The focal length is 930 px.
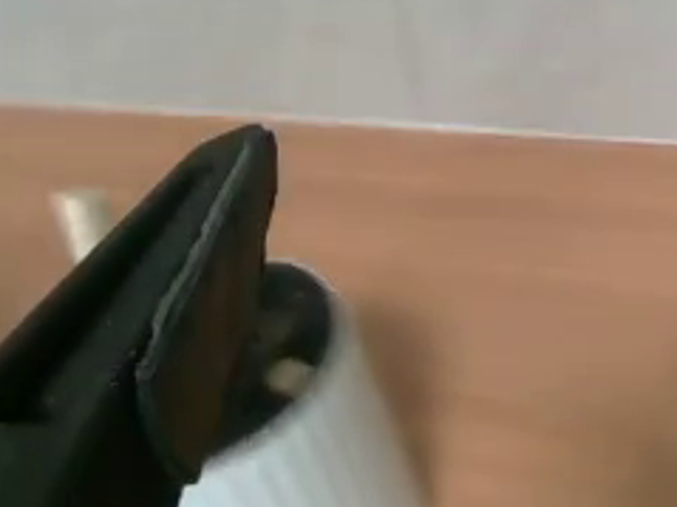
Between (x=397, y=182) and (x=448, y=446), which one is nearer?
(x=448, y=446)

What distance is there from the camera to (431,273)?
820mm

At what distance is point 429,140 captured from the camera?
3.253 ft

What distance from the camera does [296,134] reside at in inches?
41.28

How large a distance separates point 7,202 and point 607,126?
26.16 inches

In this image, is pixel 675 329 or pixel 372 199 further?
pixel 372 199

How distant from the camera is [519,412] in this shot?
670 millimetres

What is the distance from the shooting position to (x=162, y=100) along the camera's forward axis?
3.727 ft

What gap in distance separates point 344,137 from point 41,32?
1.253 feet

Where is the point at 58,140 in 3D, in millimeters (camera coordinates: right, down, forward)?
(-326, -140, 1206)

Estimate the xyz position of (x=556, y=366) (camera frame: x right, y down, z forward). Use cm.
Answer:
(16.5, 8.7, 69.3)

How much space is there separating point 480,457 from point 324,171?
0.426m

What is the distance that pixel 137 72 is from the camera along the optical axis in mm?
1121

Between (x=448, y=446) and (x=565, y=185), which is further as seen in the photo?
(x=565, y=185)

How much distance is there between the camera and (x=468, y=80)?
93.1 cm

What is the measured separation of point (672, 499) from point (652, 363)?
121mm

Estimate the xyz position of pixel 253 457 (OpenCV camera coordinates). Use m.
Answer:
(-0.035, 0.090, 0.443)

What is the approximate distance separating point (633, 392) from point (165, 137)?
669 millimetres

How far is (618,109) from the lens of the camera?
873 mm

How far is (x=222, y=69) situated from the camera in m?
1.065

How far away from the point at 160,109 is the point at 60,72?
127mm
